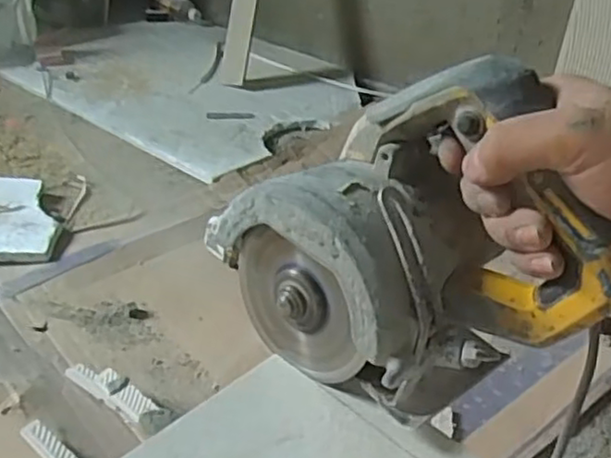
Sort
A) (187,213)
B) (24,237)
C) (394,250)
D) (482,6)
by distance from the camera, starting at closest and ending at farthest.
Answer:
(394,250) → (24,237) → (187,213) → (482,6)

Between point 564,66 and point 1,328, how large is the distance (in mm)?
1032

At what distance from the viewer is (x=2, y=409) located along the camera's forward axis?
2.360 feet

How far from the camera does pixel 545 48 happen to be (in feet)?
4.297

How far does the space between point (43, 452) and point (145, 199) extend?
0.585 metres

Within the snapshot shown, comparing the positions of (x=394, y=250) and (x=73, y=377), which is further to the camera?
(x=73, y=377)

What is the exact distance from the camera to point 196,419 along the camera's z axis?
33.9cm

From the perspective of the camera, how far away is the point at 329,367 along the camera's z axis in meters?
0.355

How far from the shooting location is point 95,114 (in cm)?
144.1

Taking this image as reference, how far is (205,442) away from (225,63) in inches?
55.75

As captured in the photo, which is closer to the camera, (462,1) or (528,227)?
(528,227)

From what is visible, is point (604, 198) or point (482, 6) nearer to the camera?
point (604, 198)

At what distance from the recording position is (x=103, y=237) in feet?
3.524

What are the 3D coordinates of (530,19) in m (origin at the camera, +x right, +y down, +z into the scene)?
(0.442, -0.412, 1.330)

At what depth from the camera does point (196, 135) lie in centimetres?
135.6

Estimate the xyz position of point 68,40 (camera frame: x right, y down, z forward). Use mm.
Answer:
(-612, -489, 1747)

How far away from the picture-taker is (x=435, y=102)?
31.6 cm

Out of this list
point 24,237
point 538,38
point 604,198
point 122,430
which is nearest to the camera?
point 604,198

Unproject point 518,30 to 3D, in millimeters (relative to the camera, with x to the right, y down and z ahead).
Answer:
(425, -398, 1352)

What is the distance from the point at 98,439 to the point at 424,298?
546 millimetres

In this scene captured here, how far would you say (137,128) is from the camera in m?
1.365

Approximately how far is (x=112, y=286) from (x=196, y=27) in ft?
3.711

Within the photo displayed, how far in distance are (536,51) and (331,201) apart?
1.152 metres
